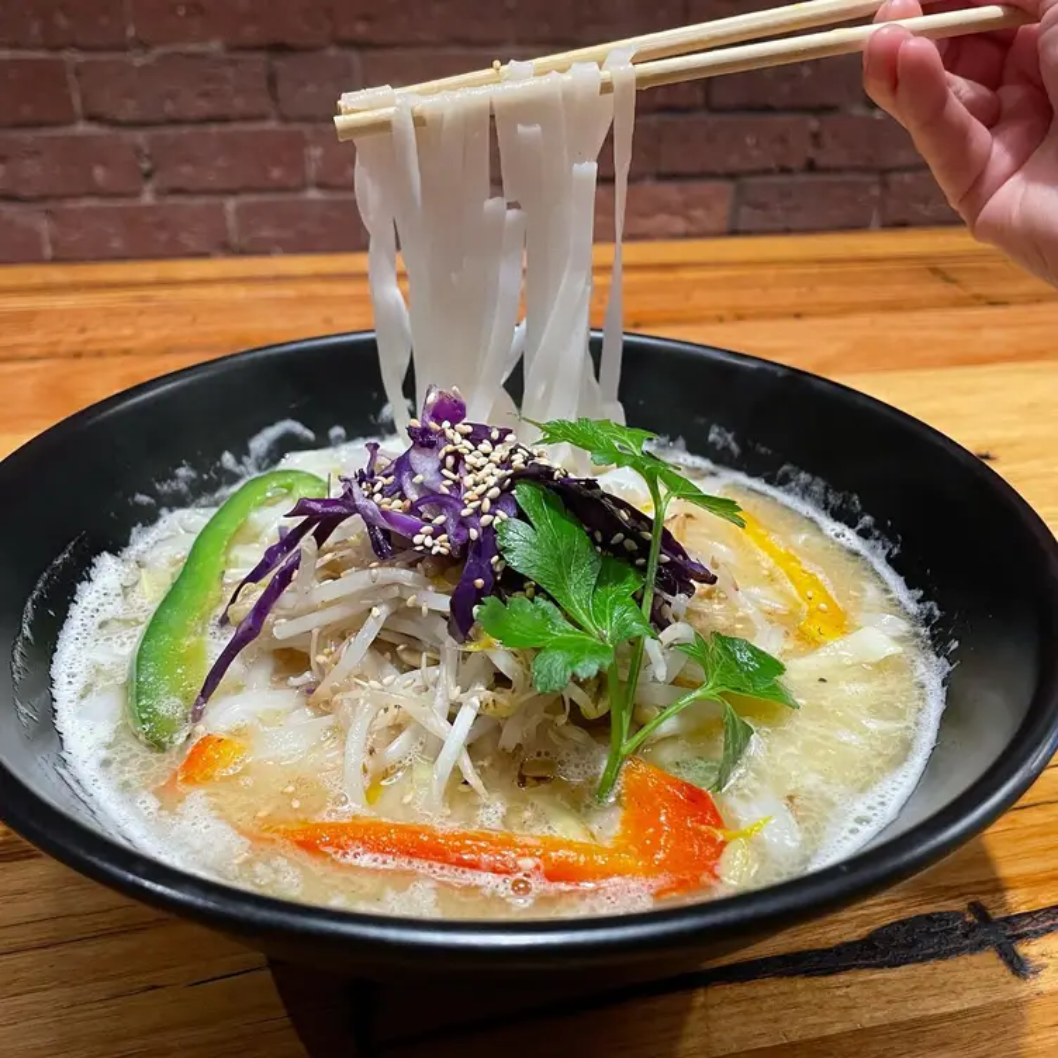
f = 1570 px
Of the two, the purple cabbage and the yellow vegetable slice, the farther is the yellow vegetable slice.
The straight-line distance between the yellow vegetable slice at (804,585) and the herb sprig at (615,602) is 3.0 inches.
The z-distance from the camera to the green chili pepper is 12.5 inches.
